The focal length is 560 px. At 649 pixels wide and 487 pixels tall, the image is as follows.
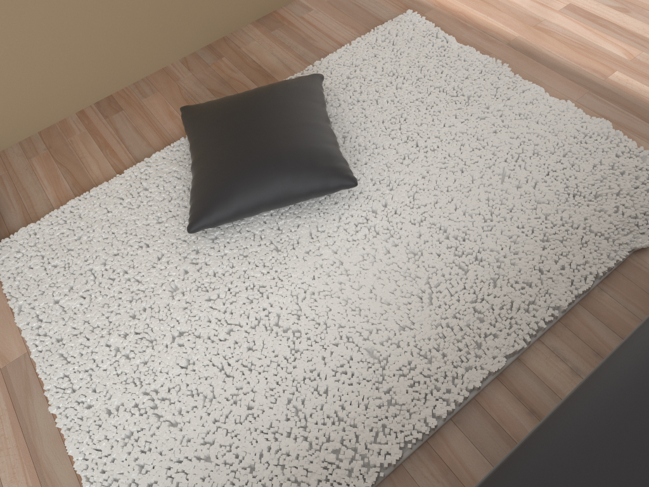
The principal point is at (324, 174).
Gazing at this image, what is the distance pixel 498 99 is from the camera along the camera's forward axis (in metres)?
2.14

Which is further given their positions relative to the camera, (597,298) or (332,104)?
(332,104)

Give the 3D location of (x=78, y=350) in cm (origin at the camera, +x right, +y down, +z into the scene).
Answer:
(-73, 52, 166)

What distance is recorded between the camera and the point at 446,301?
5.36 feet

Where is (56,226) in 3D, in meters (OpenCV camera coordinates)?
(-0.96, 0.18, 1.99)

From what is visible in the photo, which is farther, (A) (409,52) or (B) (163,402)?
(A) (409,52)

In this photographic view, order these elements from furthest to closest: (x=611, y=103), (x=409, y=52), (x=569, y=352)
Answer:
(x=409, y=52)
(x=611, y=103)
(x=569, y=352)

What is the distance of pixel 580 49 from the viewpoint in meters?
2.33

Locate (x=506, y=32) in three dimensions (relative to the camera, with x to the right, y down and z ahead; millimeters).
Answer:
(803, -627, 2457)

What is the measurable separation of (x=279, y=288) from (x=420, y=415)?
0.55 meters

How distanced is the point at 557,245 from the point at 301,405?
90 cm

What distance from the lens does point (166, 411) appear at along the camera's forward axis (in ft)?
4.97

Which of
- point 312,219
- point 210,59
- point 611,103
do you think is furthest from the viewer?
point 210,59

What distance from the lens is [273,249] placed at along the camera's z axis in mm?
1823

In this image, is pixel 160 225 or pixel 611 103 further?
pixel 611 103

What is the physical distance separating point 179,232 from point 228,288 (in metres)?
0.29

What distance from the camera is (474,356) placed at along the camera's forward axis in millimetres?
1518

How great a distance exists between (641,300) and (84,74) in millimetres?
2211

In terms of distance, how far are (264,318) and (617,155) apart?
1.31 meters

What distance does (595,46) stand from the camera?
7.65 ft

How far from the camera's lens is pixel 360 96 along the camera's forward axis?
225 centimetres

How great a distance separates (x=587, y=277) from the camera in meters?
1.63

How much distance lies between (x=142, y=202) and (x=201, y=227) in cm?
34
